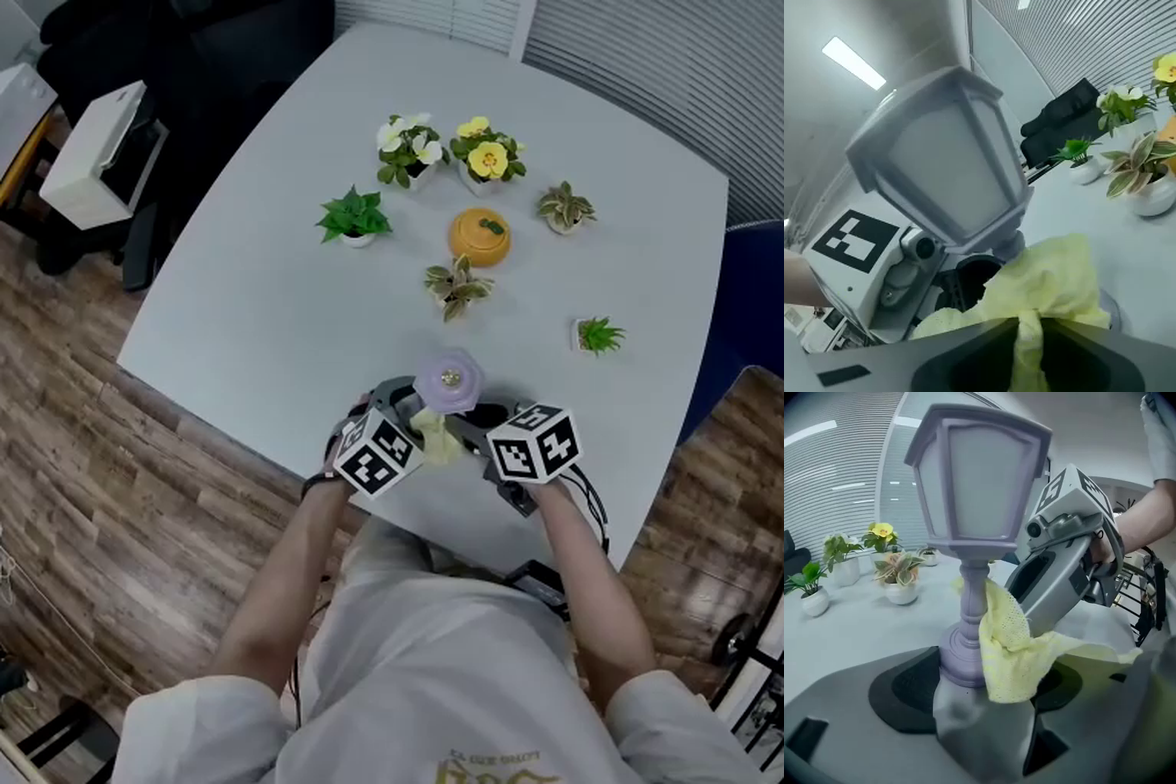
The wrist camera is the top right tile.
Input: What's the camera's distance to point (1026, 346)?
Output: approximately 3.1 inches
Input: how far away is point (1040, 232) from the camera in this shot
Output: approximately 11.0 inches
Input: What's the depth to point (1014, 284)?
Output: approximately 4.0 inches
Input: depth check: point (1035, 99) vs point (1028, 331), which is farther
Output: point (1035, 99)
